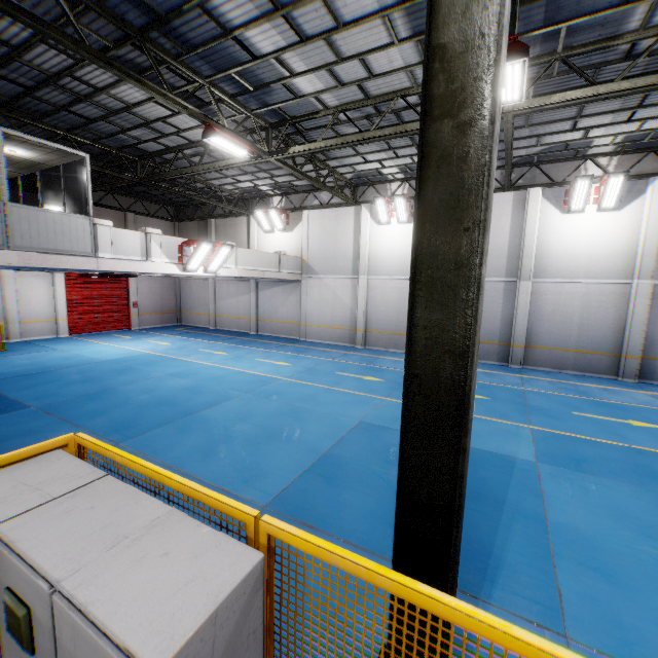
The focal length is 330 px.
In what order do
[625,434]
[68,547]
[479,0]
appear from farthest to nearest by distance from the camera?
[625,434] > [479,0] > [68,547]

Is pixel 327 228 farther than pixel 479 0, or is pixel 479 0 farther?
pixel 327 228

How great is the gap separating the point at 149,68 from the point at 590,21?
10.4 meters

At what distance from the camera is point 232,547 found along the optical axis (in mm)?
1706

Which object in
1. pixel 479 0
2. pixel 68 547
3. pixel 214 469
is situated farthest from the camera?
pixel 214 469

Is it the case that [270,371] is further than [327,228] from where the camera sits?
No

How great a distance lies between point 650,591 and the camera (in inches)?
157

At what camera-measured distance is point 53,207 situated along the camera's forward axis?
18641 millimetres

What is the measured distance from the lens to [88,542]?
1.71m

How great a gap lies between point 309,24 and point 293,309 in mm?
15299

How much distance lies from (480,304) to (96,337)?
23091mm

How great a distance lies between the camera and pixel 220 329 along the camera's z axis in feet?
80.8

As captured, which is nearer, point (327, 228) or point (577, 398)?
point (577, 398)

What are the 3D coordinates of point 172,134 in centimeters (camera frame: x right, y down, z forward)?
(-602, -749, 1264)

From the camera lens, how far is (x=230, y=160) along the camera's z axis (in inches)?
497

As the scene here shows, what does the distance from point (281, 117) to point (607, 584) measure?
1362 cm

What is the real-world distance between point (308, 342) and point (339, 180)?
9.36 meters

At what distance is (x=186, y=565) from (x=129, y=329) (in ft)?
83.6

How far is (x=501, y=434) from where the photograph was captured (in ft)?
26.9

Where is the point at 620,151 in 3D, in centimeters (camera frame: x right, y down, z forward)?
(1148, -698, 1295)

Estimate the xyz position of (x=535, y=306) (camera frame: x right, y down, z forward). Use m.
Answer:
(9.33, -1.00, 14.90)

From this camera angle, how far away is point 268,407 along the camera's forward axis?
9500 mm

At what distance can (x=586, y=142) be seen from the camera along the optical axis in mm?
12406
